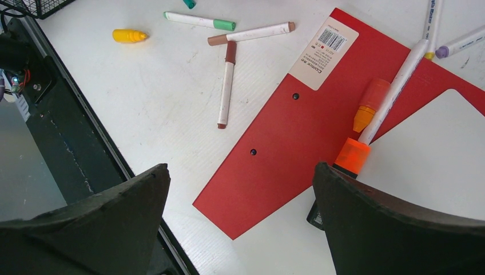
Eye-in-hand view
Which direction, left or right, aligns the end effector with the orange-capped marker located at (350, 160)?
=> Right.
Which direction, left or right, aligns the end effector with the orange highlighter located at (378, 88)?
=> Right.
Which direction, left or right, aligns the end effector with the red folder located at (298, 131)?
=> Right.
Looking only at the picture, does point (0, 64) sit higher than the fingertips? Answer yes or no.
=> Yes.
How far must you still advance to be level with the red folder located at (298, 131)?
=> 11.5 cm.
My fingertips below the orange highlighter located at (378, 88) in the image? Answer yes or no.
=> Yes.
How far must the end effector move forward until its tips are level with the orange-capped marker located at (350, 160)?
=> 7.0 cm.
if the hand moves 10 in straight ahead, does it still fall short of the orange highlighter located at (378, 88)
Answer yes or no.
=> No.
